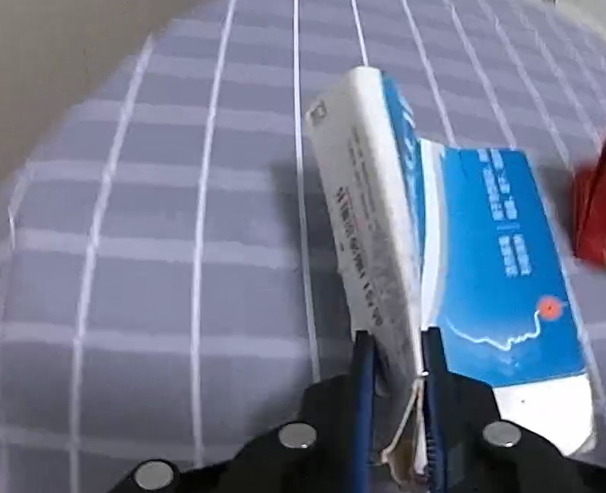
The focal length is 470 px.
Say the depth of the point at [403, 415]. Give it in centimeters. 10.6 centimetres
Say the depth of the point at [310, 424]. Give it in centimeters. 8.5 centimetres
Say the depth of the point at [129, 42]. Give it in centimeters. 80.1 centimetres
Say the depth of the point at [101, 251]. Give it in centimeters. 14.8 centimetres
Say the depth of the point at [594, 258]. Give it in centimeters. 18.5 centimetres
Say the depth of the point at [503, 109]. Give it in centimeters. 23.6 centimetres
